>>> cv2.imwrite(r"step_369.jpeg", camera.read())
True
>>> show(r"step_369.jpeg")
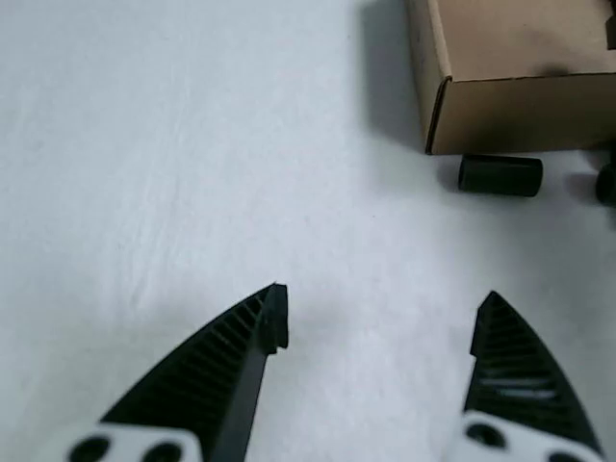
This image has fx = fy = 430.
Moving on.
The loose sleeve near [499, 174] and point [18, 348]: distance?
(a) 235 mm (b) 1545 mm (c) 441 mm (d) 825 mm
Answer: (a)
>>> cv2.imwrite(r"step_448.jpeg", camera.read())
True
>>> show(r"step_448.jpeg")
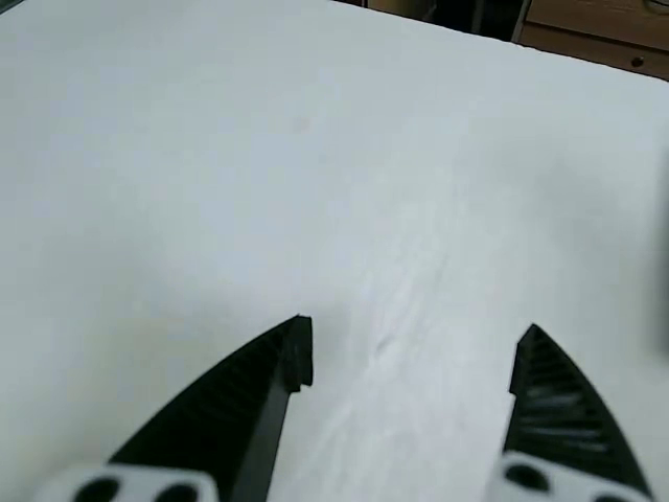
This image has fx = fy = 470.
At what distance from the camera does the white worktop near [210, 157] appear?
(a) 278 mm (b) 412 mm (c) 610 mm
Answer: (a)
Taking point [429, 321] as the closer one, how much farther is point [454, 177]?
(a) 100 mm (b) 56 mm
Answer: (b)
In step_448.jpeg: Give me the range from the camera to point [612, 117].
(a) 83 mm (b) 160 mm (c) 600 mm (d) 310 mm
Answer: (d)
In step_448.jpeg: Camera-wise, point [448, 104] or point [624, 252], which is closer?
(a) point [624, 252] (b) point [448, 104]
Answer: (a)
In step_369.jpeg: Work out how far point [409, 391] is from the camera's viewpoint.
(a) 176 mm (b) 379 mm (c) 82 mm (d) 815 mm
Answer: (a)
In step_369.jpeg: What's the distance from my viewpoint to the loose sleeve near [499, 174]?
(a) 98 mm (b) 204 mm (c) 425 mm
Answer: (b)
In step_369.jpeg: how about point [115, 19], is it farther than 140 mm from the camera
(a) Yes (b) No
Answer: (a)
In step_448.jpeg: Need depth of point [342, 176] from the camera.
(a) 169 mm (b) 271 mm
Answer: (b)
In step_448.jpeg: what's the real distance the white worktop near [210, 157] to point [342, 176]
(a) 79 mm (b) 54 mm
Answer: (a)
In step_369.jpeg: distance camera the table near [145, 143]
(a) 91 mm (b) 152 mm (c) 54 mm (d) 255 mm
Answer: (d)
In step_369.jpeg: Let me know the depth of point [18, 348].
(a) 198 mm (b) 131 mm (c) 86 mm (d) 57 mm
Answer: (a)
